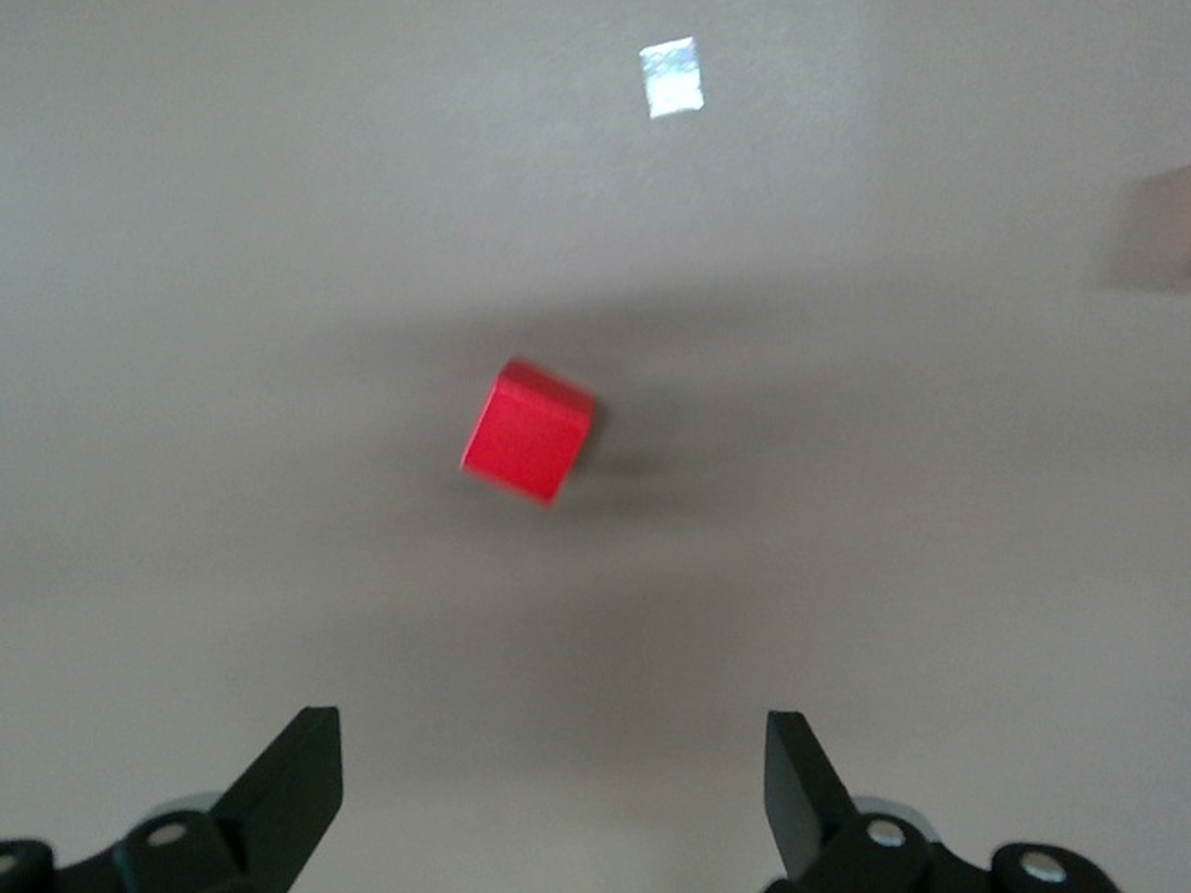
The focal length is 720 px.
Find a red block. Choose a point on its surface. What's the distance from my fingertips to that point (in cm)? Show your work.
Where the fingertips would meet: pixel (556, 727), depth ≈ 16.4 cm
Red block: pixel (535, 419), depth ≈ 33.5 cm
Forward = object depth − fingertip depth = 33.5 − 16.4 = 17.1 cm
Right of the fingertips ≈ -2.0 cm
Down from the fingertips ≈ -7.9 cm
Distance = √(forward² + right² + down²) = √(17.1² + (-2.0)² + (-7.9)²) = 18.9 cm
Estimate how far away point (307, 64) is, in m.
0.328
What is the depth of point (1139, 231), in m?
0.351
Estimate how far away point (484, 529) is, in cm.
40.8
